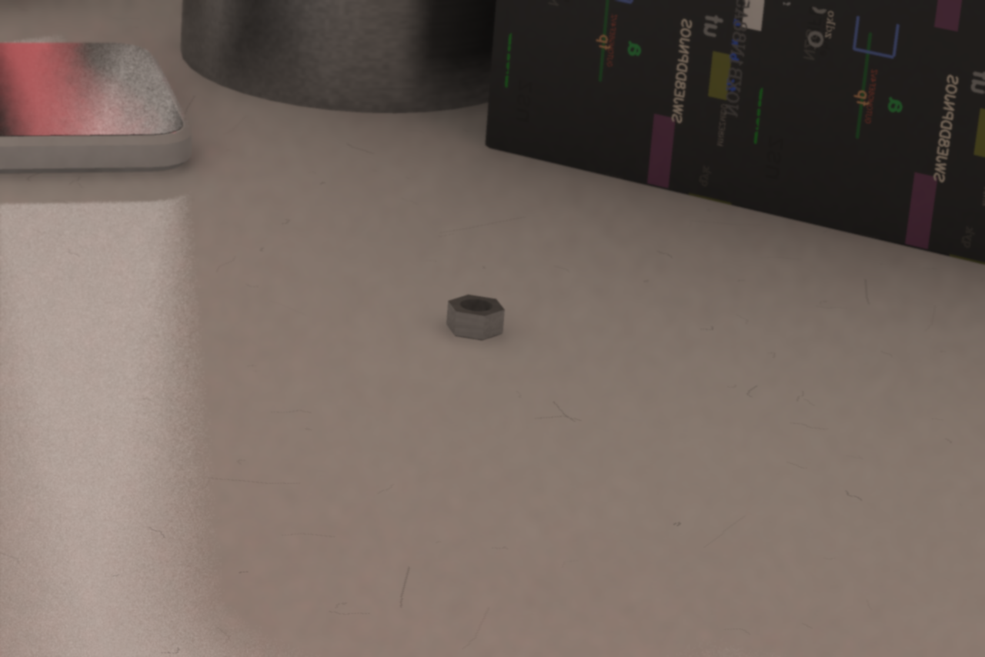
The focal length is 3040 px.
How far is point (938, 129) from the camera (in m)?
0.626
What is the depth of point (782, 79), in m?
0.639
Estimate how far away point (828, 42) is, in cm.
63.2
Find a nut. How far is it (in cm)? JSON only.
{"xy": [475, 317], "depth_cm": 57.1}
